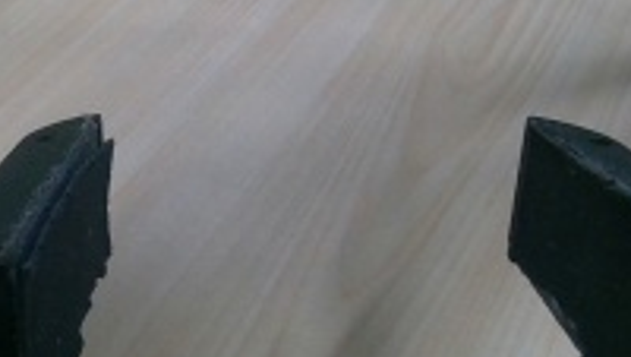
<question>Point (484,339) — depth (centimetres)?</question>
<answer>17.6 centimetres</answer>
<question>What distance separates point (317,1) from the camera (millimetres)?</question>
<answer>241 millimetres</answer>
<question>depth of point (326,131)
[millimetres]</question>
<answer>208 millimetres</answer>
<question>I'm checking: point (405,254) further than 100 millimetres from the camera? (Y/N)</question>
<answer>Y</answer>
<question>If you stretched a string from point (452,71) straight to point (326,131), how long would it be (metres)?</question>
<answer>0.049 metres</answer>
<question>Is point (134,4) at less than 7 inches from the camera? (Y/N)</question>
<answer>N</answer>
